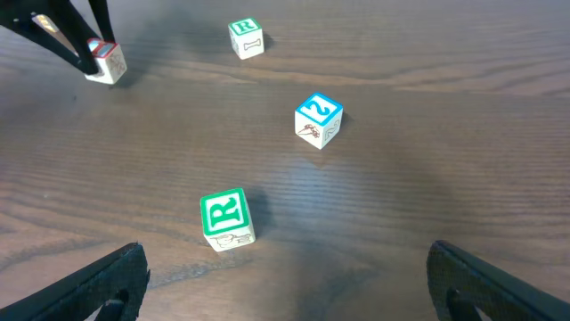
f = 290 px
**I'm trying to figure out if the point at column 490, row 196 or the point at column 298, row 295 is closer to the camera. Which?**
point at column 298, row 295

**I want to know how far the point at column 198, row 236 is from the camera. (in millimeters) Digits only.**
213

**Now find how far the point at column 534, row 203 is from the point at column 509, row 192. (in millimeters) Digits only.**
17

